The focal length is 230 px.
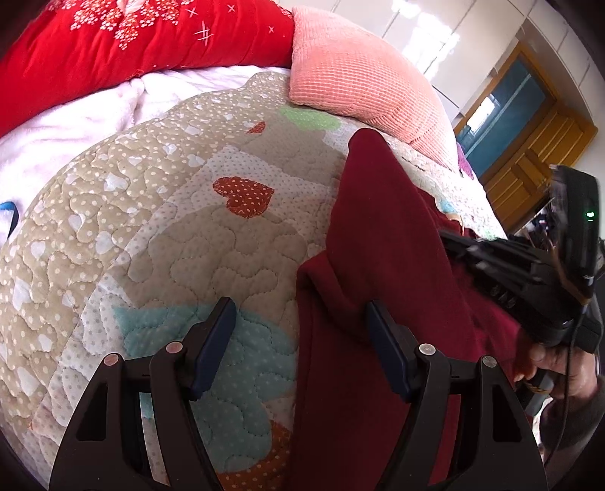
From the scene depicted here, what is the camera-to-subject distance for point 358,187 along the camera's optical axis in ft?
0.552

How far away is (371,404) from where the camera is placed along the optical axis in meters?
0.102

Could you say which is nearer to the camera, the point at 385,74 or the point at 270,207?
the point at 270,207

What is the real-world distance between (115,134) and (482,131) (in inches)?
124.33

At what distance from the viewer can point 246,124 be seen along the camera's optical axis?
22.2 cm

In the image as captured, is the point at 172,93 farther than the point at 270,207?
Yes

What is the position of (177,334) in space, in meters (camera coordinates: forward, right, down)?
(0.095, -0.058, 0.041)

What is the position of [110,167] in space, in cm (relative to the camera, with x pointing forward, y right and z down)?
(11.7, -13.2, -5.7)

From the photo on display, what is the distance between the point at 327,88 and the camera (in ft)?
0.859

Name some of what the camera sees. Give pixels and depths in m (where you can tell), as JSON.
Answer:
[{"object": "salmon-pink ribbed pillow", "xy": [359, 83], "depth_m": 0.267}, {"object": "wooden cabinet", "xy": [529, 150]}, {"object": "dark red garment", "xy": [378, 264], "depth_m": 0.138}, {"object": "white fleecy blanket", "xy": [76, 121]}, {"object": "long red padded quilt", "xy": [113, 45]}, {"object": "quilted bedspread", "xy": [159, 226], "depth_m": 0.121}]

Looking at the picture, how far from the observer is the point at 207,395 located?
85mm

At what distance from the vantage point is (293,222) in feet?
0.544

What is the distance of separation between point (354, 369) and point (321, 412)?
30mm

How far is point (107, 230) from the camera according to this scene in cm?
10.1

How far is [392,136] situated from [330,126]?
0.564 feet

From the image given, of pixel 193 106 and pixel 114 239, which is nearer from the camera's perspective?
pixel 114 239

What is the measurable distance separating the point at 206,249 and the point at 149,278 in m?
0.037

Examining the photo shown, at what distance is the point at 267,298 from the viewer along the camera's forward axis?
0.414 ft
